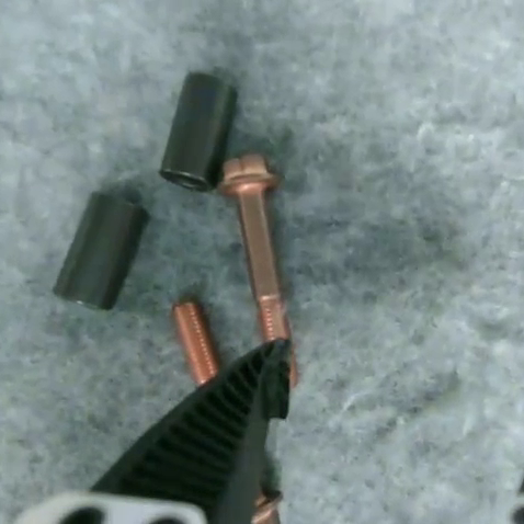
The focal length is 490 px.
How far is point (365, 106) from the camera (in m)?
0.171
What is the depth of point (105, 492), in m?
0.074
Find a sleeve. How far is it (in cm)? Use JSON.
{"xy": [201, 129], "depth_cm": 15.6}
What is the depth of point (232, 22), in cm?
17.3
